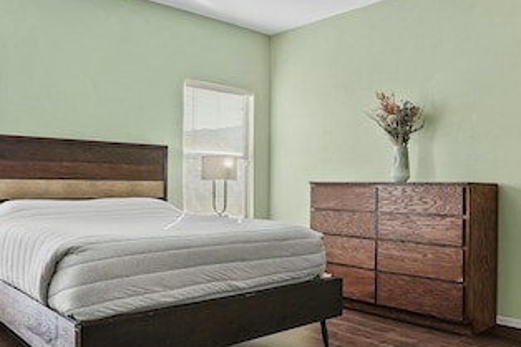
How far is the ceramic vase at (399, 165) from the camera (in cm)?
419.1
